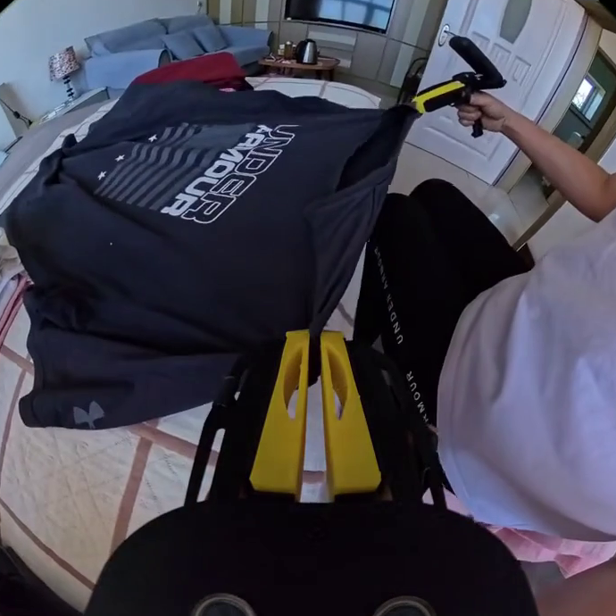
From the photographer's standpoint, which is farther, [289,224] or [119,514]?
[289,224]

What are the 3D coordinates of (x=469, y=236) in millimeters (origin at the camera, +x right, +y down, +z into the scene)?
(281, -132, 381)

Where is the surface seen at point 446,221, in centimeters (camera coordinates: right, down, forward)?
(24.9, -16.1, 40.4)

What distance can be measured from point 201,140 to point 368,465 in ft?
1.622

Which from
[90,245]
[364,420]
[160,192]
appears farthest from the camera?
[160,192]

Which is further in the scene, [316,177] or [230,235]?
[316,177]

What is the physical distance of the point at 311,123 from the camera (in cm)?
40.7

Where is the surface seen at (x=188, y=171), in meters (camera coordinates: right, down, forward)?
(-0.170, -0.201, 0.314)

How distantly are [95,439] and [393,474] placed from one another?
231 mm

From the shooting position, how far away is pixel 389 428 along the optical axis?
2.82 inches

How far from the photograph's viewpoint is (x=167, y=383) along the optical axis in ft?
0.573

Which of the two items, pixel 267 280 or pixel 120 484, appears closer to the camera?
pixel 120 484

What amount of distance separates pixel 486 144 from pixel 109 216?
2.329m

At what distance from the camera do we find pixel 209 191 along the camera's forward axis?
294 mm

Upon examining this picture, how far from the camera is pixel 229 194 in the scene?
0.970ft

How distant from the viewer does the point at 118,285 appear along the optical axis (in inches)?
8.54

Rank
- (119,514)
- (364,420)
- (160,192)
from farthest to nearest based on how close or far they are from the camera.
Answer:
1. (160,192)
2. (119,514)
3. (364,420)

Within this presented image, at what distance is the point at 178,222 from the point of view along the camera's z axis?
0.263m

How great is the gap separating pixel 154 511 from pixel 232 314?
184 millimetres

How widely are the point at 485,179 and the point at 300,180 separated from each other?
2.207 m

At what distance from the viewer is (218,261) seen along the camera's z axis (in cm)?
24.6

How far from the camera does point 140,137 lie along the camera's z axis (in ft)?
1.221
